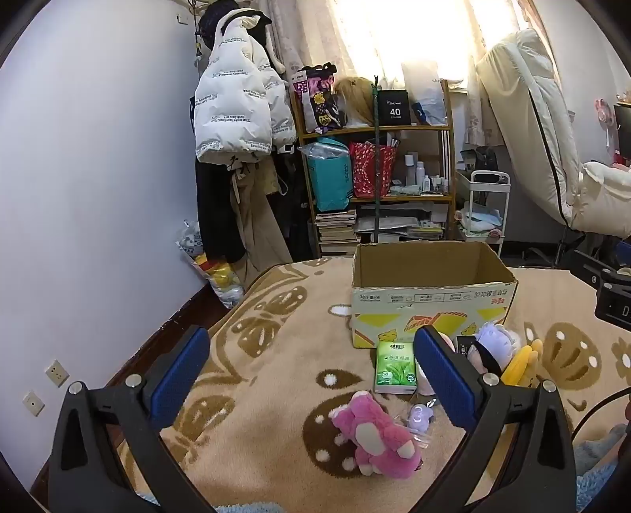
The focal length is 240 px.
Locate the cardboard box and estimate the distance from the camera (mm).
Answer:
[430,296], 279 mm

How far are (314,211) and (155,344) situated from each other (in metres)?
1.001

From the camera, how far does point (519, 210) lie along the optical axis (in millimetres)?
1063

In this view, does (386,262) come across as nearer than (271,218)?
Yes

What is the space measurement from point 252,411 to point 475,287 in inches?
13.00

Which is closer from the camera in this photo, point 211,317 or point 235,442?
point 235,442

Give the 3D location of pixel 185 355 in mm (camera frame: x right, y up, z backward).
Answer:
(-49, -38, -77)

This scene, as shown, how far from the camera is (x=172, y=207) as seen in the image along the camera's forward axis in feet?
3.343

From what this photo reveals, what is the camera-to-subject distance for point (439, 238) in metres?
1.076

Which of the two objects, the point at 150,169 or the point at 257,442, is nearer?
the point at 257,442

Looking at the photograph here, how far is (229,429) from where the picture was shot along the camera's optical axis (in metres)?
0.243

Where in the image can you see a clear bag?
[418,416]

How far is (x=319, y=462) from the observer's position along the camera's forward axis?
0.666 ft

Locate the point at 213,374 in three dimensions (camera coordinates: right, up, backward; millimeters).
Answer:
(-165, -192, -342)

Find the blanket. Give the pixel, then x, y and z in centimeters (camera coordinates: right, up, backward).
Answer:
(275, 355), at (-6.3, -15.8, -36.3)

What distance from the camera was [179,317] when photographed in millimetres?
1072

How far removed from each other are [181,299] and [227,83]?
1.017 metres

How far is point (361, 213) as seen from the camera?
114.7 cm

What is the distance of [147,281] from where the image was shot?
910mm

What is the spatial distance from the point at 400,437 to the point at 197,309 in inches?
48.85
